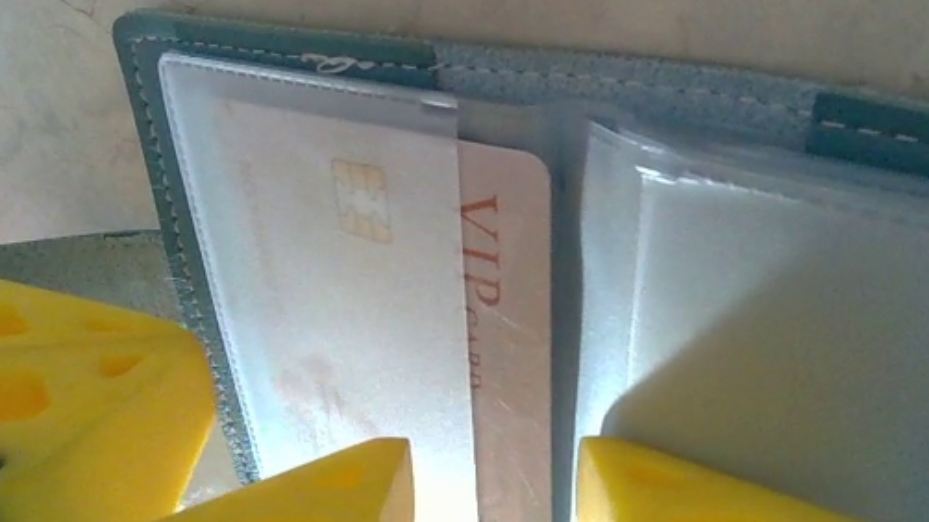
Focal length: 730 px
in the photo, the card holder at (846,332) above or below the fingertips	above
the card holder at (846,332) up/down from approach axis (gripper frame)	1.2 inches up
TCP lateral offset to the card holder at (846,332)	1.4 inches to the right
